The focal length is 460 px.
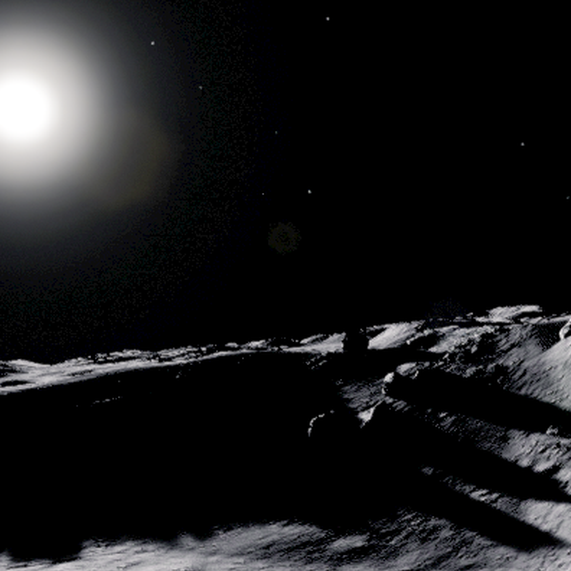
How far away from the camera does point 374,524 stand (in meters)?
24.5

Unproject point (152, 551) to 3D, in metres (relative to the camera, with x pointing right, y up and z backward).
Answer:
(-6.47, -13.68, -25.22)

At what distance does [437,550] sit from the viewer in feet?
68.5

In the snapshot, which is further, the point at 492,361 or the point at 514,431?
the point at 492,361

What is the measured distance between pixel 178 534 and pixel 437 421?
18.6 meters

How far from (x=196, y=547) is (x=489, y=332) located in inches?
1298

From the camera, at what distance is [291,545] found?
2394 cm

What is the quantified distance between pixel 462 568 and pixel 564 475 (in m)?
8.37

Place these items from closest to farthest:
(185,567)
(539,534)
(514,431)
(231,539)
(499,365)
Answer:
(539,534), (185,567), (231,539), (514,431), (499,365)

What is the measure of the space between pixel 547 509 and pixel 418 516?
6.49m

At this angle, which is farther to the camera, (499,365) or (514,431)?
(499,365)

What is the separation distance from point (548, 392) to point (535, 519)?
1238 cm

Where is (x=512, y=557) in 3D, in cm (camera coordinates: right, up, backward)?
(1004, -1199, -1913)

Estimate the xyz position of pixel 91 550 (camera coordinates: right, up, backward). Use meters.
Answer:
(-9.75, -13.93, -26.31)

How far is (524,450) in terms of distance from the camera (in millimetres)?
26354

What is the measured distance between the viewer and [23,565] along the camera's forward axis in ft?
82.8

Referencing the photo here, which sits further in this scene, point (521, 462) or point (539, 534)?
point (521, 462)

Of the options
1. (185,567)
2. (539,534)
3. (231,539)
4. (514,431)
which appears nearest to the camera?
(539,534)

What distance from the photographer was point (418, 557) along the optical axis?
68.1 ft

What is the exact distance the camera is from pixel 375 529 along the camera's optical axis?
2394 cm

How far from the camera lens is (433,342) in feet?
164

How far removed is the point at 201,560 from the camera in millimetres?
23553

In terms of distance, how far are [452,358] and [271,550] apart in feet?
85.4
